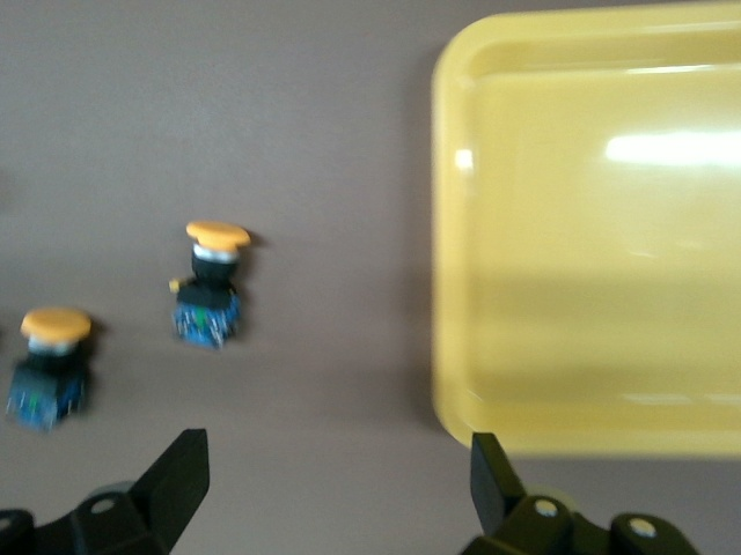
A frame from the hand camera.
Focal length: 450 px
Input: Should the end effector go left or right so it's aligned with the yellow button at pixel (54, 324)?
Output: left
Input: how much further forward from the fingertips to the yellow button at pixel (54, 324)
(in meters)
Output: 0.145 m
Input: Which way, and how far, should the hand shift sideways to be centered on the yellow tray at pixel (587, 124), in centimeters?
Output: right by 14.7 cm
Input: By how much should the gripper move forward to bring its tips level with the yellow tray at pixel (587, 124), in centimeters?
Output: 13.3 cm
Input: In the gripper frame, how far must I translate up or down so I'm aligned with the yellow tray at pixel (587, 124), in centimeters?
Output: up by 14.3 cm
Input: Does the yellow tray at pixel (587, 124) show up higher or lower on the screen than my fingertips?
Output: higher
